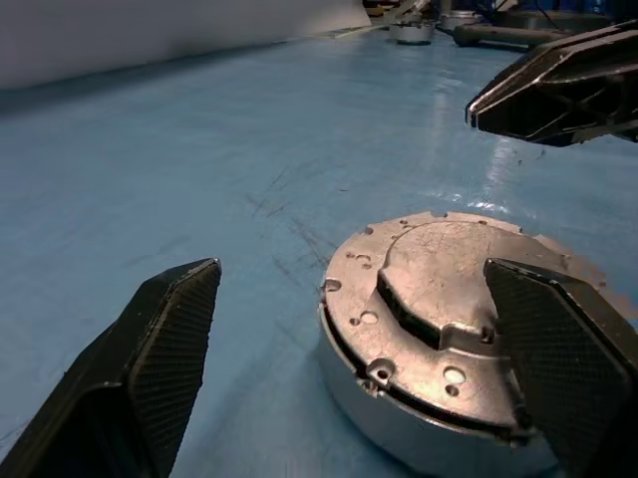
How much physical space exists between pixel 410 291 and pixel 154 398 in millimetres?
73

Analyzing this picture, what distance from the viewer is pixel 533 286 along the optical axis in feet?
0.27

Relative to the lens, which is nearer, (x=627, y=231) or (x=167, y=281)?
(x=167, y=281)

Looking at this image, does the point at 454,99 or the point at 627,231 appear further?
the point at 454,99

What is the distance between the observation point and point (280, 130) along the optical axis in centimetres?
35.7

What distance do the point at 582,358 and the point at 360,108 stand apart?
0.39 metres

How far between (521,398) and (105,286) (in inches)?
6.79

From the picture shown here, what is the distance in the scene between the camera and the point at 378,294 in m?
0.12

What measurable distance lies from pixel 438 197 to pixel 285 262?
0.389 feet

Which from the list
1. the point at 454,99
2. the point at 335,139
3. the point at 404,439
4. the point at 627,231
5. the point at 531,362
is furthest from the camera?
the point at 454,99

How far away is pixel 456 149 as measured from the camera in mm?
326

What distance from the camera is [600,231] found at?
22.2cm

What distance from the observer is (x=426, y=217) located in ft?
0.50

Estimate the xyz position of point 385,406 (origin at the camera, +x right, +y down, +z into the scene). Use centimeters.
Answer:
(1.7, 4.3, 10.0)

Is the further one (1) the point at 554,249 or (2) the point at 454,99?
(2) the point at 454,99

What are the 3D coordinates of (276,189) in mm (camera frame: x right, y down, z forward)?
(-28, -34, 260)

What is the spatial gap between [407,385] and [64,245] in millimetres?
195

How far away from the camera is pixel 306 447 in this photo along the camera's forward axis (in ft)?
0.39

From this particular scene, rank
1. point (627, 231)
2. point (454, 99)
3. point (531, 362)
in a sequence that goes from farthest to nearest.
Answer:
point (454, 99) → point (627, 231) → point (531, 362)

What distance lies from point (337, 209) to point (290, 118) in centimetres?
18.5

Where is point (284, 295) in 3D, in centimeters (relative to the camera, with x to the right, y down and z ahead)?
(-1.5, 2.5, 17.5)

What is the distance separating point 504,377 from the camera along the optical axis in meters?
0.10

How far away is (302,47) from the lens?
30.61 inches
